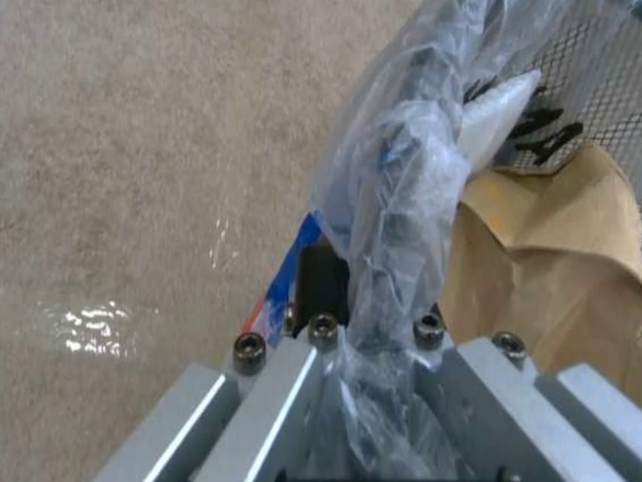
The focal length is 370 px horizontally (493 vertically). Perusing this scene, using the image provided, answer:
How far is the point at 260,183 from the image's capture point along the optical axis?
47.1cm

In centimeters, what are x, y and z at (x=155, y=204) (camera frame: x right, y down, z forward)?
(-18.7, -3.1, 41.8)

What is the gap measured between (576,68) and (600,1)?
22mm

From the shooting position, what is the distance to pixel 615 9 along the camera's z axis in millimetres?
137

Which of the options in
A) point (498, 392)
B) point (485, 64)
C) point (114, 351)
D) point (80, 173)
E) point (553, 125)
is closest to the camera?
point (498, 392)

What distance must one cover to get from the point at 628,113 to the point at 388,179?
0.133 m

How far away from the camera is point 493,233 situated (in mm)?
148

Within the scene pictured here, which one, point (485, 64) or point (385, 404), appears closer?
point (385, 404)

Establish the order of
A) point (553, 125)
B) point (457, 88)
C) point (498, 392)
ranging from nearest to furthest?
point (498, 392) → point (457, 88) → point (553, 125)

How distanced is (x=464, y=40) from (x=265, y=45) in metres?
0.488

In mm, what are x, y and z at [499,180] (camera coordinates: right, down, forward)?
(81, -21, 169)

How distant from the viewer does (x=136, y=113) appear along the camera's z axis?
0.447m

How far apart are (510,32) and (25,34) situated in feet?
1.746

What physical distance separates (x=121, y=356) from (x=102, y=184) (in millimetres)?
146

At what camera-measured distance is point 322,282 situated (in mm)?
114

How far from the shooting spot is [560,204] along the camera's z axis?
0.507ft

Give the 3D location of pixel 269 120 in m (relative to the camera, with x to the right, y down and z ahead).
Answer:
(-0.070, -0.124, 0.508)

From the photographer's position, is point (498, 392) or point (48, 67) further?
point (48, 67)

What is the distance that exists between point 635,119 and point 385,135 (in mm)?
132

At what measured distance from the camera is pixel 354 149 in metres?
0.113

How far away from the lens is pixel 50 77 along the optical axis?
1.404 ft

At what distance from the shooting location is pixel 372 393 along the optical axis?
0.090m

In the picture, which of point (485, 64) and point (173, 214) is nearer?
point (485, 64)
